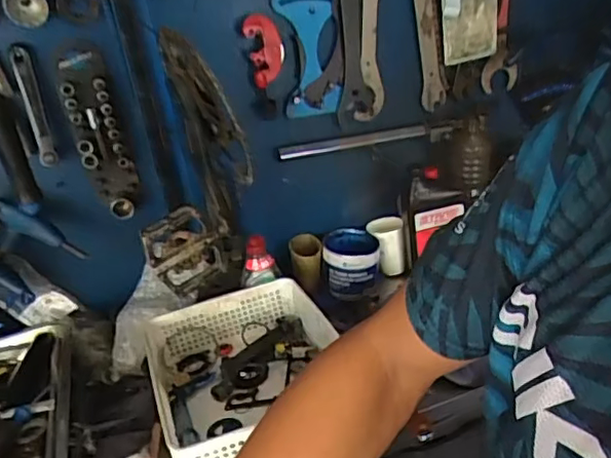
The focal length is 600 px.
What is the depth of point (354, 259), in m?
1.06
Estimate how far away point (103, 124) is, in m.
0.89
